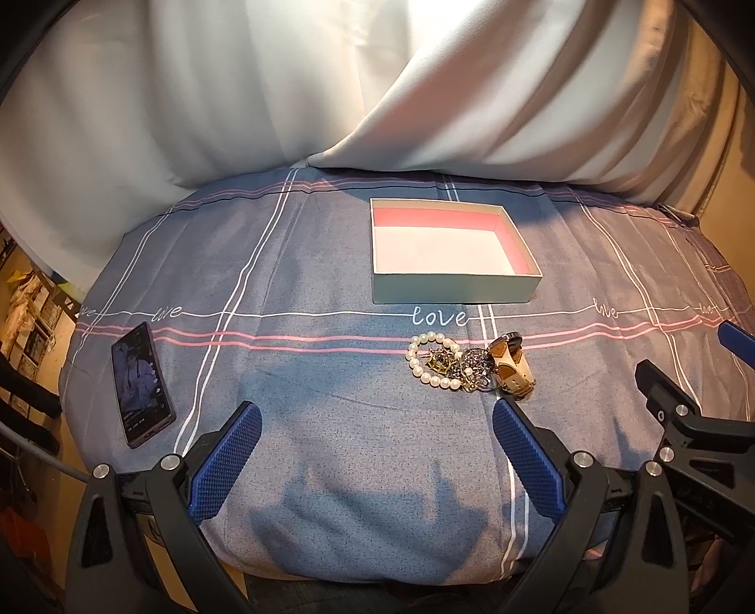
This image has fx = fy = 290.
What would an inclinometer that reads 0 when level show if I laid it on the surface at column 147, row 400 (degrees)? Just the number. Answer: 2
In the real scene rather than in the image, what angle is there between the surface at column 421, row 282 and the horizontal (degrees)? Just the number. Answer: 89
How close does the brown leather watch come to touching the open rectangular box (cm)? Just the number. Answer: 6.7
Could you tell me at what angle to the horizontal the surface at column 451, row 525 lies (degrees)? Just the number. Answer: 0
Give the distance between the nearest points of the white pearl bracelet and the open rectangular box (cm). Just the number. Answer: 3.8
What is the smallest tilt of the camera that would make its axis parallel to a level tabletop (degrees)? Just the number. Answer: 49
